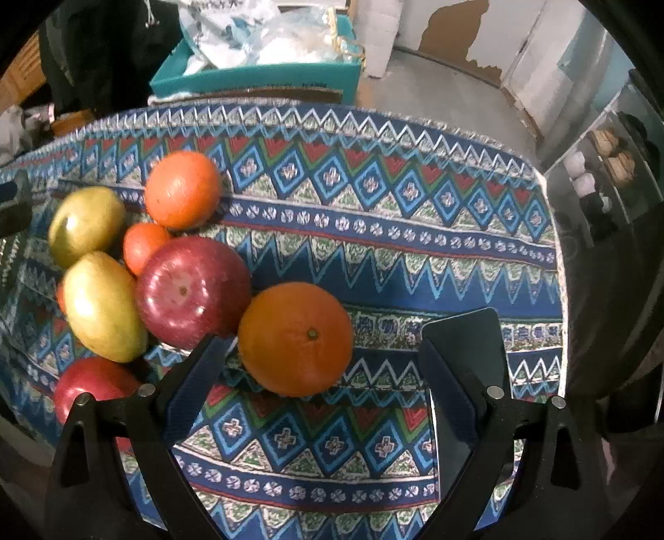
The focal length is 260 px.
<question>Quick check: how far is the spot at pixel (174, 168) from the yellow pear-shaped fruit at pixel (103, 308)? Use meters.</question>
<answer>0.104</answer>
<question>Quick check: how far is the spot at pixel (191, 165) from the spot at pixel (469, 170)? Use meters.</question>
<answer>0.242</answer>
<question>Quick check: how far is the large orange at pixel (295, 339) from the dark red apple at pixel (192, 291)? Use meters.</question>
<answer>0.059</answer>
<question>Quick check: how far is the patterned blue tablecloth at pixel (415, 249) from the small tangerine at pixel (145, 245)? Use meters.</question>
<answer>0.202</answer>
